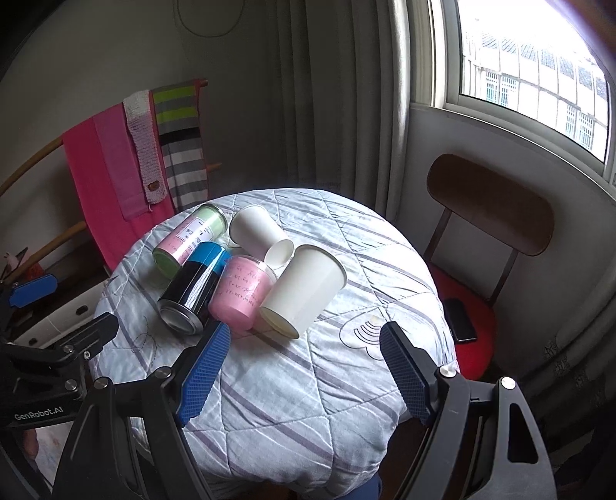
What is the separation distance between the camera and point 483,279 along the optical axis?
66.7 cm

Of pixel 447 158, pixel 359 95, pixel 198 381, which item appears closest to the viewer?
pixel 198 381

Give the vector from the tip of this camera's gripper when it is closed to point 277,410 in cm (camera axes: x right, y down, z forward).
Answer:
(-2.6, 10.0, 6.1)

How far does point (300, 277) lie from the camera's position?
244mm

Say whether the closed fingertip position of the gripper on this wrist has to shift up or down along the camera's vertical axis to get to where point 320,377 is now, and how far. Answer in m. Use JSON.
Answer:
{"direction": "down", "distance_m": 0.076}

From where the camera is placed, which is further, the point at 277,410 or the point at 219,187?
the point at 219,187

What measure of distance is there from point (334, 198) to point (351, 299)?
28.8 cm

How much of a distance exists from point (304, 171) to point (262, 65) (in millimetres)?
781

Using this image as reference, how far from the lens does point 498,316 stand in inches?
23.61

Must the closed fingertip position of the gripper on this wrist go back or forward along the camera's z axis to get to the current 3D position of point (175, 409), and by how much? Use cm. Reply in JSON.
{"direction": "back", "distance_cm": 7.0}

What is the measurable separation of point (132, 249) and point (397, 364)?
1.708 ft

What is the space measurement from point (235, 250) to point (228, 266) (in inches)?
4.69

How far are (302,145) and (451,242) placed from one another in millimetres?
870

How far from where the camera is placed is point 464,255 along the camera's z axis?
2.326 feet

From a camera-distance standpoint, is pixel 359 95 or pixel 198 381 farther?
pixel 359 95

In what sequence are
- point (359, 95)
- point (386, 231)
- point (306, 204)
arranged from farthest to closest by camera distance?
point (359, 95)
point (306, 204)
point (386, 231)

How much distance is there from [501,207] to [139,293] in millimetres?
875

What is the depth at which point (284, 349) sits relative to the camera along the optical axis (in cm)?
24.3

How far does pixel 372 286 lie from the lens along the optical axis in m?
0.306

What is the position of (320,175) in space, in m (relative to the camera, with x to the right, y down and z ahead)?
(0.089, -0.460, 1.177)

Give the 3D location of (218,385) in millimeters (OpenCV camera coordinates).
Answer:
(-88, 126, 211)

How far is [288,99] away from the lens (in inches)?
40.49

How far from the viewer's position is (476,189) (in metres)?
0.542

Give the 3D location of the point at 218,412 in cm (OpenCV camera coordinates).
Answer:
(-8.3, 14.4, 18.8)

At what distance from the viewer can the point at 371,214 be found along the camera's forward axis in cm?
45.6

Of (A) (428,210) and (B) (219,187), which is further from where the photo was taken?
(B) (219,187)

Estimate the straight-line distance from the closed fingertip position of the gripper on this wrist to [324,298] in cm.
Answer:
12.2
